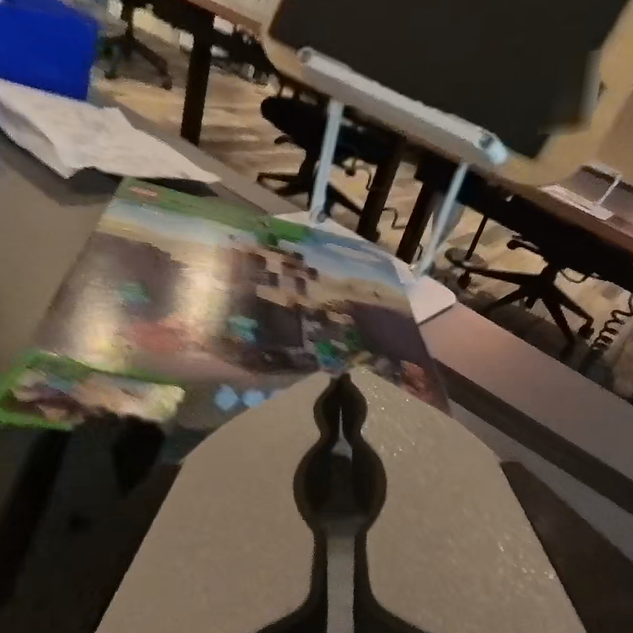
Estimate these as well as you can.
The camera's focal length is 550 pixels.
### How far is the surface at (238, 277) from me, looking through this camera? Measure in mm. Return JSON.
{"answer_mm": 315}

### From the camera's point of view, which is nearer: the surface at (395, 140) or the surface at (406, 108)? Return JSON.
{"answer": "surface at (406, 108)"}

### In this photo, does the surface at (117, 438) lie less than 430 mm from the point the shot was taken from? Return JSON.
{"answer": true}

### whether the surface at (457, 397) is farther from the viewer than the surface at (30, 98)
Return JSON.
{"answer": false}

